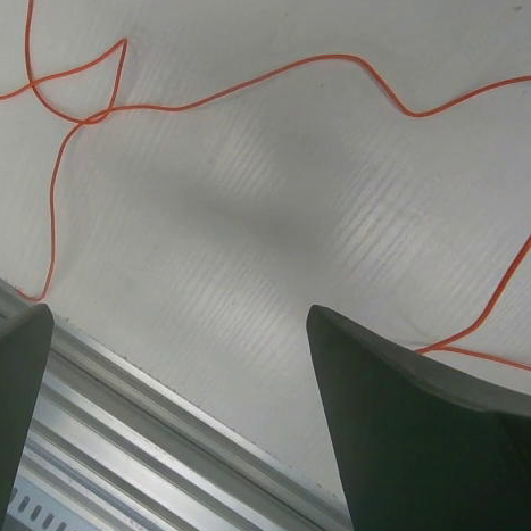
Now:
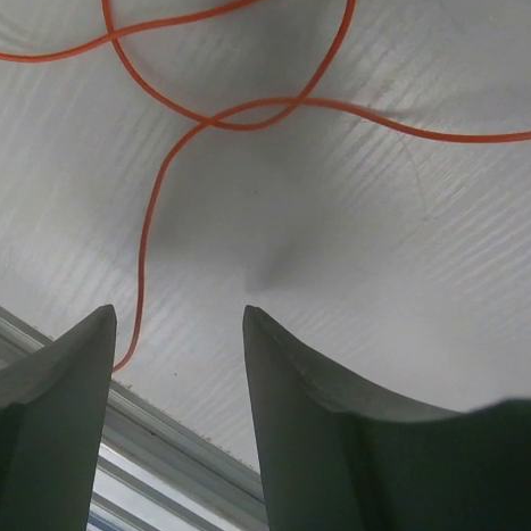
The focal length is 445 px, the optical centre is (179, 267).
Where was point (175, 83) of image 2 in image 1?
[64, 104]
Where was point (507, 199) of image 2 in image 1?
[244, 140]
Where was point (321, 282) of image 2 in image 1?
[161, 210]
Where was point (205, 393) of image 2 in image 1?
[110, 312]
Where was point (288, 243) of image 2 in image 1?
[137, 187]
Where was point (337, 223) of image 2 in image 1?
[160, 169]
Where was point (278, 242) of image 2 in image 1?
[131, 188]
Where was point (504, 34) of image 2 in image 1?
[209, 57]
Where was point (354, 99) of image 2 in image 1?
[151, 98]
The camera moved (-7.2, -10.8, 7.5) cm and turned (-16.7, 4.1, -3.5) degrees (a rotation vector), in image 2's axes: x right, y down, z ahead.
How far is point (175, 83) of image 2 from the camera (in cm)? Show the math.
Same point in image 1: (64, 104)
Lens distortion: small
With the camera's turn undone = (64, 104) rotated by (16.7, -4.1, 3.5) degrees = (22, -82)
Shift in y = -82 - 83 = -165 px
Pixels from centre = -82 - 267 = -349 px
Depth = (focal length * move down - pixels from centre * move ahead) / shift = (445 * (-10.8) - (-349) * 7.5) / (-165) = (-4806 - (-2617.5)) / (-165) = -2188.5 / (-165) = 13.3 cm
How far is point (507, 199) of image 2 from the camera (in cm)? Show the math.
Same point in image 1: (244, 140)
Lens distortion: small
With the camera's turn undone = (244, 140) rotated by (16.7, -4.1, 3.5) degrees = (231, -12)
Shift in x = 231 - 507 = -276 px
Pixels from centre = 231 - 179 = 52 px
Depth = (focal length * move right - pixels from centre * move ahead) / shift = (445 * (-7.2) - 52 * 7.5) / (-276) = (-3204 - 390) / (-276) = -3594 / (-276) = 13.0 cm
